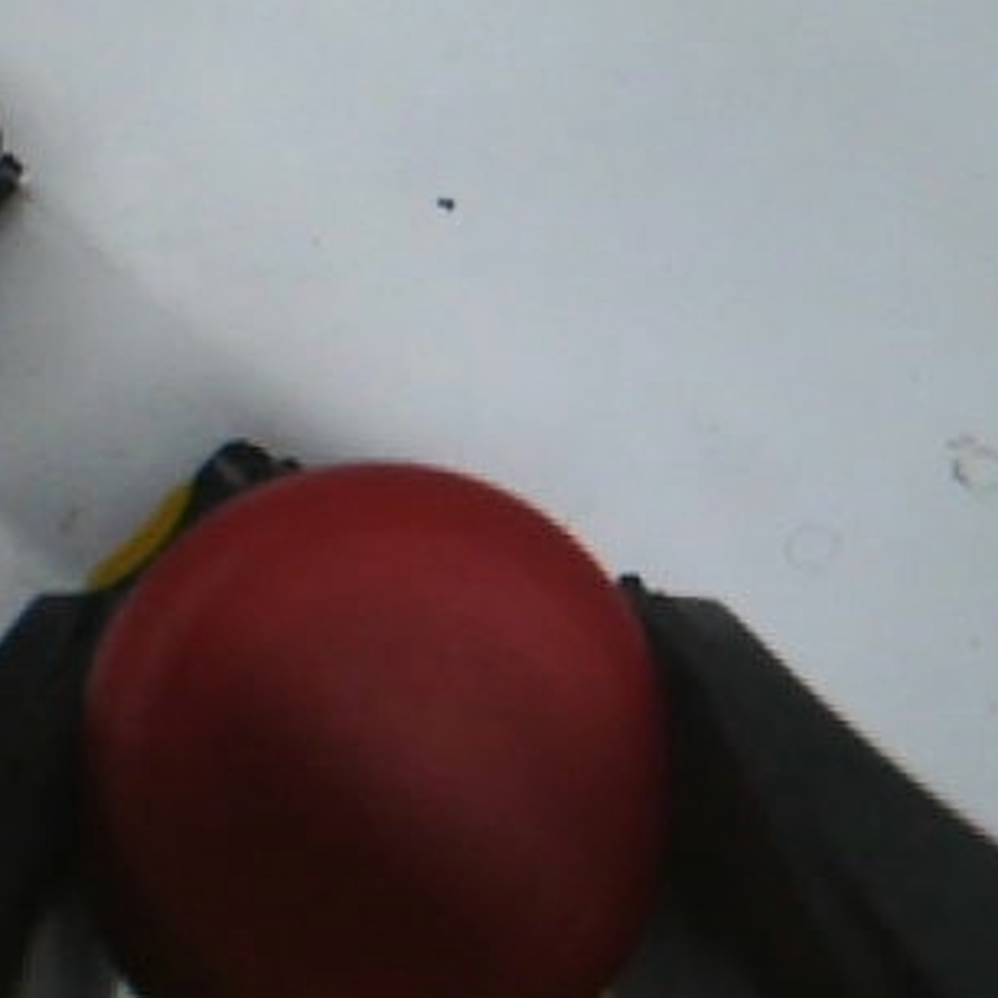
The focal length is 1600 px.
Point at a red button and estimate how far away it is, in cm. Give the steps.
Position in the image: (376, 725)
Edges: (86, 784), (663, 784)
Apparent size = 663 - 86 = 577 px
Physical size: about 3.7 cm
Depth = focal length * physical size / apparent size = 1600 * 3.7 / 577 = 10.3 cm
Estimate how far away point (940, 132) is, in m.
0.194
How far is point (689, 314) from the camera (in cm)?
18.6
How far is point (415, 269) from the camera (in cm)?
18.1
